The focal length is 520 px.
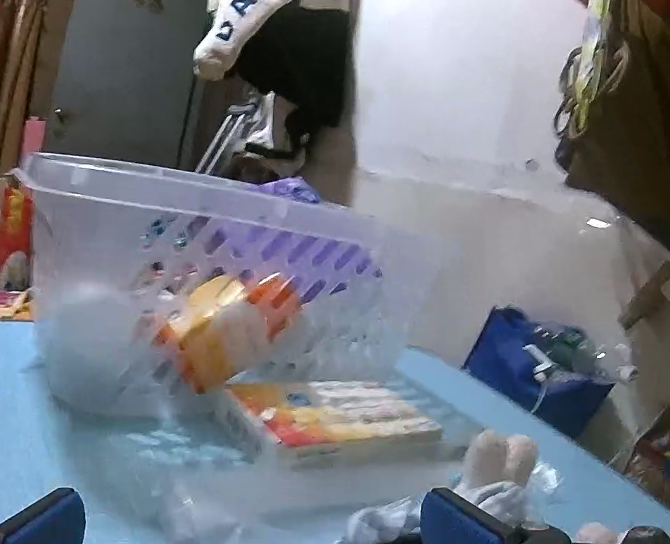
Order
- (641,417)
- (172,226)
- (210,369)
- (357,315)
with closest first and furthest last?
(172,226) < (210,369) < (357,315) < (641,417)

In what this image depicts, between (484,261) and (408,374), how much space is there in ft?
2.17

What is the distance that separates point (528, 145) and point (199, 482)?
0.99 m

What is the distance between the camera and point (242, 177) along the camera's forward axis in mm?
1906

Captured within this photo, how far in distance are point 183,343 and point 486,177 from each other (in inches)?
37.82

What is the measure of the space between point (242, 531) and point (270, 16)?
53.60 inches

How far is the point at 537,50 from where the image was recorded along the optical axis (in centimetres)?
99.8

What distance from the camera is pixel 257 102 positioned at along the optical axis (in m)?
1.89

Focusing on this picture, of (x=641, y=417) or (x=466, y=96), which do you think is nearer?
(x=641, y=417)

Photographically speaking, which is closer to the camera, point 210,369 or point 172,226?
point 172,226

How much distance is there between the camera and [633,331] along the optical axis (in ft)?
2.49

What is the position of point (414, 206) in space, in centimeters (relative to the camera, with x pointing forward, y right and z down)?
(126.2, 19.5, -16.3)

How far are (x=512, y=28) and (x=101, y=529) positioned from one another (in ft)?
4.00

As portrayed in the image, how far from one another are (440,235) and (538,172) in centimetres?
28.9

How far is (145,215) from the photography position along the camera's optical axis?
0.22 metres

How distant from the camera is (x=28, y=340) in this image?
310mm

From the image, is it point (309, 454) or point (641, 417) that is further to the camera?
point (641, 417)

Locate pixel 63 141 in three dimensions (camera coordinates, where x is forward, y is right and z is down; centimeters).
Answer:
(235.5, -134.2, -72.7)

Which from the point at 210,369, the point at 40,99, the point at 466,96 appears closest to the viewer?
the point at 210,369

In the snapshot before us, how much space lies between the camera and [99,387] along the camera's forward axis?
0.804 feet

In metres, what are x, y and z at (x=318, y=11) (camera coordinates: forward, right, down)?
(1.457, -0.019, -0.806)

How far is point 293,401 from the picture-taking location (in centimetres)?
28.5

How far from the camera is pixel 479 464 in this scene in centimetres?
21.5
